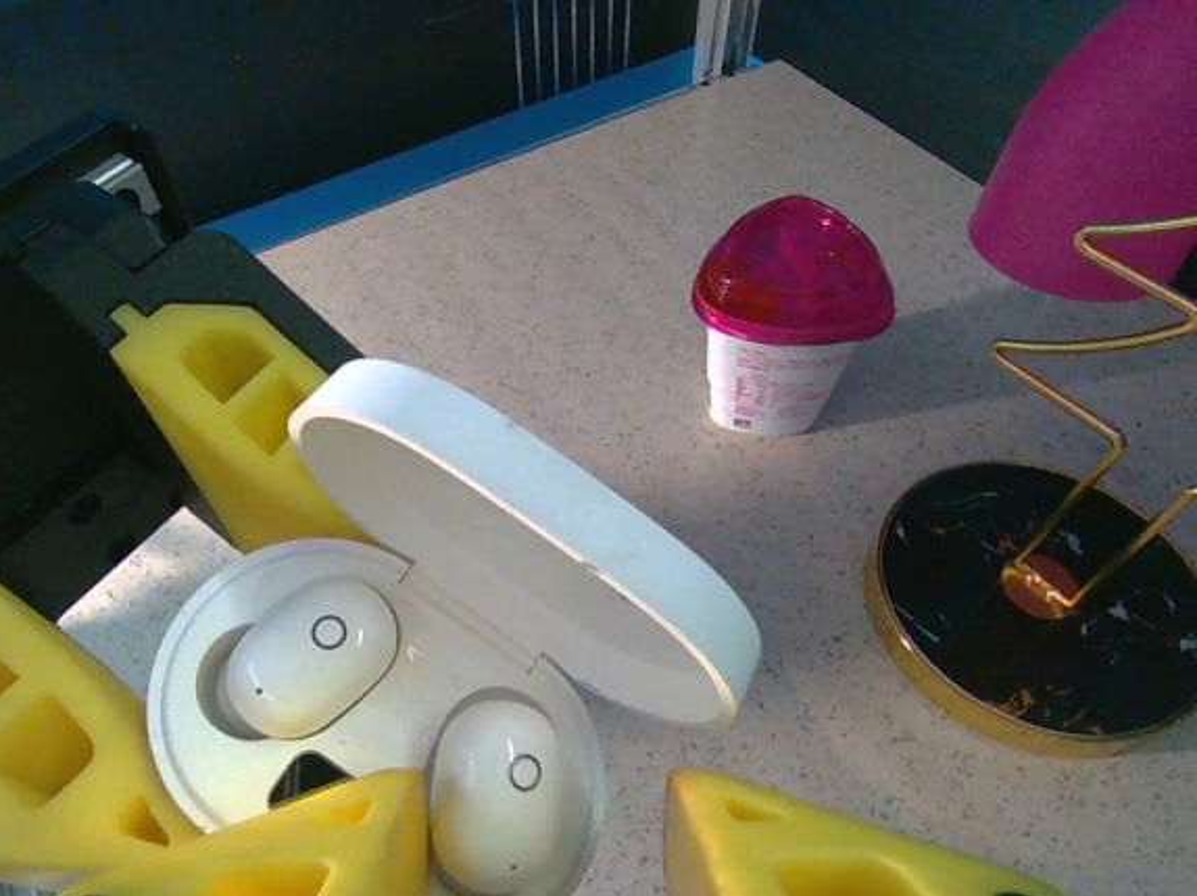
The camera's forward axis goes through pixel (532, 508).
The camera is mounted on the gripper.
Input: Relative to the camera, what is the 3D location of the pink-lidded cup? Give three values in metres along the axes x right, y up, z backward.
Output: (0.127, 0.107, -0.400)
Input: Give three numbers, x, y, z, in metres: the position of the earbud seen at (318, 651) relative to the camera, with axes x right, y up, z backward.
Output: (-0.025, -0.017, -0.095)
